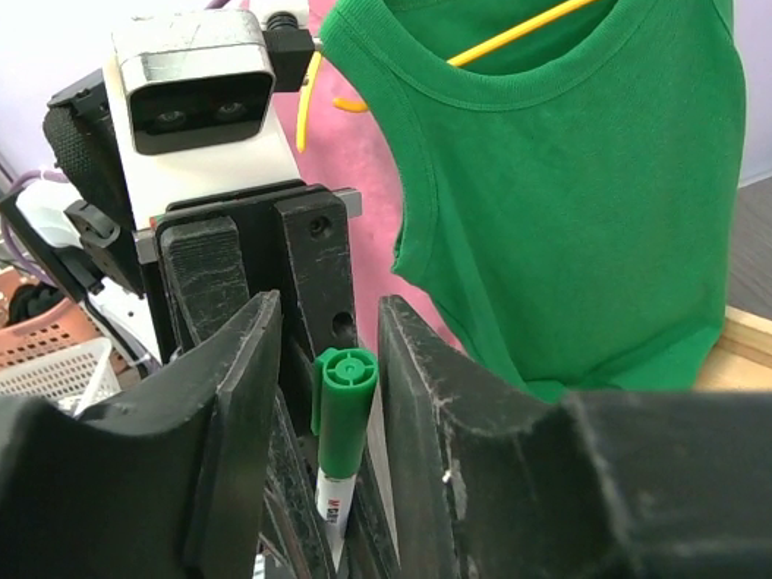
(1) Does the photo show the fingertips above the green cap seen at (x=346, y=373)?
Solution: Yes.
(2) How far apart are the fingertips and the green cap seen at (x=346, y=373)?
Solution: Around 0.031 m, I'd say.
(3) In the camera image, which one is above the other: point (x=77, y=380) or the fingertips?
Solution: In the camera image, the fingertips are above point (x=77, y=380).
